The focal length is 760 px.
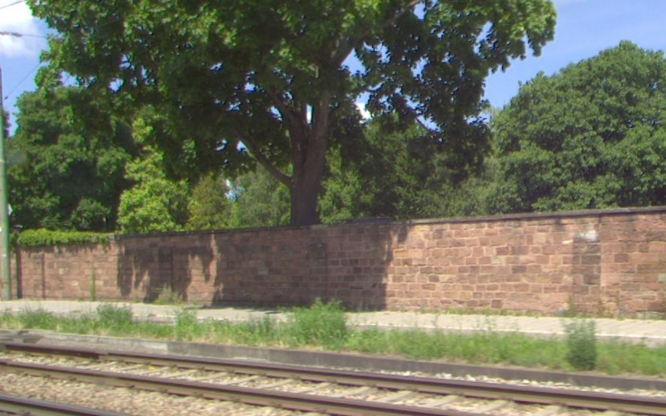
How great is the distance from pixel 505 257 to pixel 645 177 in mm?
38900

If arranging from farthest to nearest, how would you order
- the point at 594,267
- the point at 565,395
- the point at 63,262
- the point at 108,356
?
the point at 63,262 → the point at 594,267 → the point at 108,356 → the point at 565,395

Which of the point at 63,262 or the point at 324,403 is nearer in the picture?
the point at 324,403

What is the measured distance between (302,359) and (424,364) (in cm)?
223

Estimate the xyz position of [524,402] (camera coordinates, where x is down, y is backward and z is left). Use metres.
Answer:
(2.01, -7.87, -2.04)

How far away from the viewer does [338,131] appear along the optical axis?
22177 millimetres

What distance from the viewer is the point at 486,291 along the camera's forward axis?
16.0m

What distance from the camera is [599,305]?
14.1 metres

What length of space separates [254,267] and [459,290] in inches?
261

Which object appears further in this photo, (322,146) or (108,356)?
(322,146)

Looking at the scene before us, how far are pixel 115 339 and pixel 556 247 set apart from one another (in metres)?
8.43

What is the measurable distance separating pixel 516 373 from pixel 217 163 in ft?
50.1

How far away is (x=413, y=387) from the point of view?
8.85 m

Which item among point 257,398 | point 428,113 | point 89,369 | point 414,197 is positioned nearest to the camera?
point 257,398

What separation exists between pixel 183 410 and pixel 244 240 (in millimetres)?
13219

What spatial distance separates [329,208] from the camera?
7812 cm

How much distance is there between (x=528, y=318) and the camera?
1484cm

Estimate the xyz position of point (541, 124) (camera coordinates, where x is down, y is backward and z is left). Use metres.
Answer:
(-6.05, -54.83, -15.25)

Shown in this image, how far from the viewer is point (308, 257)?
1964cm

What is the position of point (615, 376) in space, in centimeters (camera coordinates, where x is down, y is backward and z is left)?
(182, -807, -316)

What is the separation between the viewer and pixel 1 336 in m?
16.0

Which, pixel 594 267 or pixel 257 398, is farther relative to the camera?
pixel 594 267

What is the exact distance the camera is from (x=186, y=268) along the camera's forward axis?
2300 centimetres
